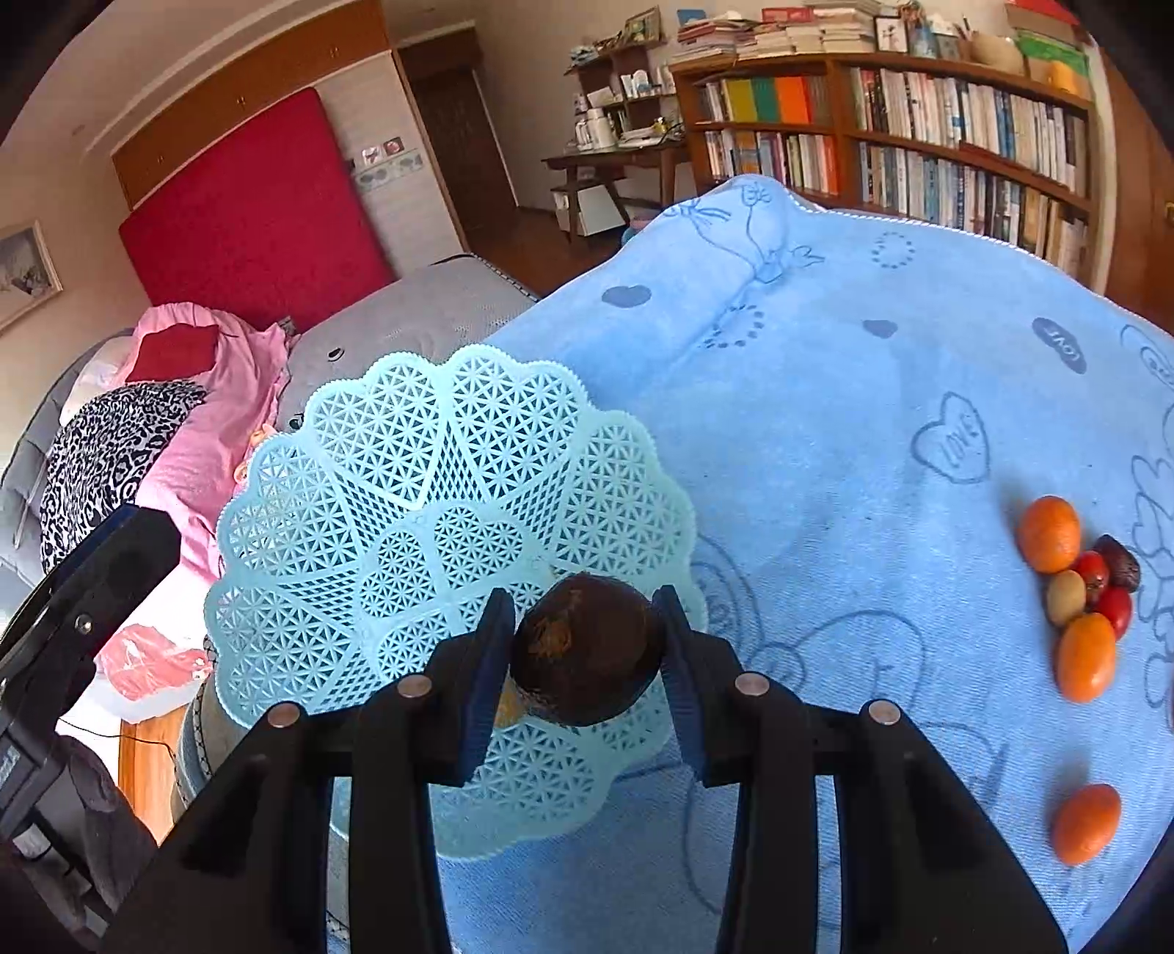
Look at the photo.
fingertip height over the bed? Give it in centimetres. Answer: The tips are 7.3 centimetres up.
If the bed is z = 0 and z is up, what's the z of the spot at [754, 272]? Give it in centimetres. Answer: Its height is 2.0 centimetres.
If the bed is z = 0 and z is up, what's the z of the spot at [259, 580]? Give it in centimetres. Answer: Its height is 7.1 centimetres.
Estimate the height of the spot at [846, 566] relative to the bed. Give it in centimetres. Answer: It's 0.0 centimetres up.
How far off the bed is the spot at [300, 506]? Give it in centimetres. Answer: It's 7.3 centimetres up.
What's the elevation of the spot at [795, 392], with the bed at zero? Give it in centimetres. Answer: It's 0.0 centimetres up.
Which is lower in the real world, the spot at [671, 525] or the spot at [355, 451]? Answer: It's the spot at [671, 525].
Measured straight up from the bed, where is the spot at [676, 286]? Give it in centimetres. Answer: It's 3.8 centimetres up.
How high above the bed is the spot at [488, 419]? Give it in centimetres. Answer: Its height is 6.1 centimetres.
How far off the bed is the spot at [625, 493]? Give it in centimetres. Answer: Its height is 4.5 centimetres.
